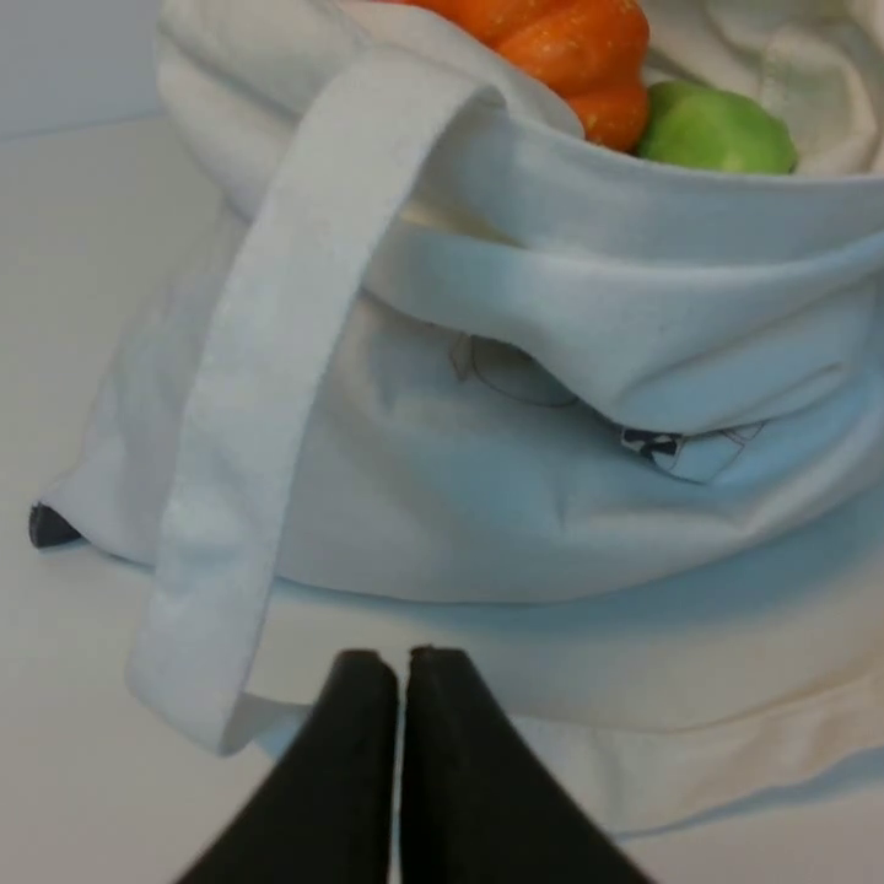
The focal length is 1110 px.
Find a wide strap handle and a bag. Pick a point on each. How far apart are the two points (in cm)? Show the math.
Wide strap handle: pixel (386, 108), depth: about 17.8 cm
Bag: pixel (407, 360), depth: about 26.0 cm
Difference in the image plane: about 3.4 cm
Depth difference = 26.0 - 17.8 = 8.2 cm
Total distance = sqrt(difference in the image plane^2 + depth difference^2) = sqrt(3.4^2 + 8.2^2) = 8.9 cm
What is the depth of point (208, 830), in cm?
26.4
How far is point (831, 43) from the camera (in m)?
0.282
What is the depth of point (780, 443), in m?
0.255
